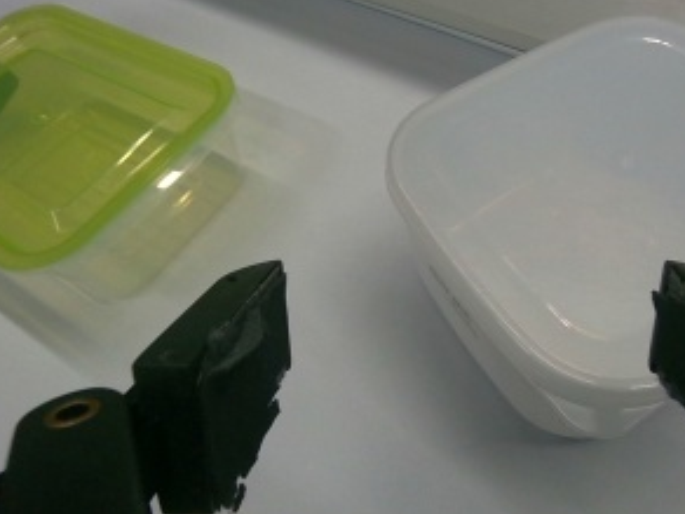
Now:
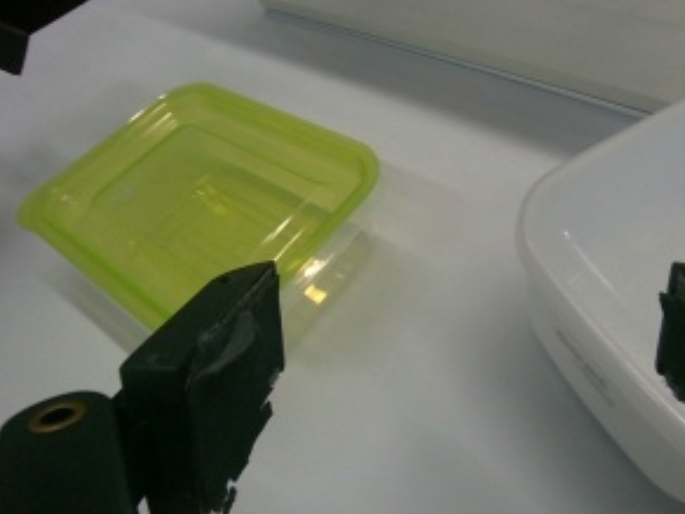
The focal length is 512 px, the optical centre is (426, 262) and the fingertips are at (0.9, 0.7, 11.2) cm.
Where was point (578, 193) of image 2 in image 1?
[449, 130]
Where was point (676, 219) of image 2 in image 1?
[552, 160]
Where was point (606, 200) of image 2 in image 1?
[479, 139]
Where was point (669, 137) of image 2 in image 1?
[545, 75]
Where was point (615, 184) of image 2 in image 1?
[488, 122]
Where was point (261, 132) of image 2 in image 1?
[116, 59]
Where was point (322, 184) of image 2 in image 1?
[176, 107]
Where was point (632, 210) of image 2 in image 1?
[506, 149]
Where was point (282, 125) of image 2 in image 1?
[137, 51]
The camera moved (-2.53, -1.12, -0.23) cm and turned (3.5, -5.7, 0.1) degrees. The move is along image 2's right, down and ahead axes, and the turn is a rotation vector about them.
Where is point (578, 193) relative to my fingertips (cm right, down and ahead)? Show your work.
In image 1: (449, 130)
Lens distortion: small
Corrected for the turn = (449, 130) rotated by (-3.5, 5.7, -0.1) degrees = (500, 162)
Parallax in x = 500 - 578 = -78 px
Pixels from centre = 500 - 426 = 74 px
Depth = (focal length × move right - pixels from centre × move ahead) / parallax = (512 × (-2.53) - 74 × (-0.23)) / (-78) = (-1295.36 - (-17.02)) / (-78) = -1278.34 / (-78) = 16.4 cm
Right of the camera = (x - centre x) × depth / focal length = (578 - 426) × 16.4 / 512 = 4.9 cm
Down from the camera = (y - centre y) × depth / focal length = (193 - 262) × 16.4 / 512 = -2.2 cm
From the fingertips = (right, down, depth) - fingertips = (4.9, -2.2, 16.4) - (0.9, 0.7, 11.2) = (4.0, -2.9, 5.2) cm
Between the fingers? no
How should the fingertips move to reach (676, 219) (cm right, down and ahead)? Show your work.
In image 1: (552, 160)
Lens distortion: small
Corrected for the turn = (552, 160) rotated by (-3.5, 5.7, -0.1) degrees = (606, 189)
Parallax in x = 606 - 676 = -70 px
Pixels from centre = 606 - 426 = 180 px
Depth = (focal length × move right - pixels from centre × move ahead) / parallax = (512 × (-2.53) - 180 × (-0.23)) / (-70) = (-1295.36 - (-41.4)) / (-70) = -1253.96 / (-70) = 17.9 cm
Right of the camera = (x - centre x) × depth / focal length = (676 - 426) × 17.9 / 512 = 8.7 cm
Down from the camera = (y - centre y) × depth / focal length = (219 - 262) × 17.9 / 512 = -1.5 cm
From the fingertips = (right, down, depth) - fingertips = (8.7, -1.5, 17.9) - (0.9, 0.7, 11.2) = (7.8, -2.2, 6.7) cm
Between the fingers? no
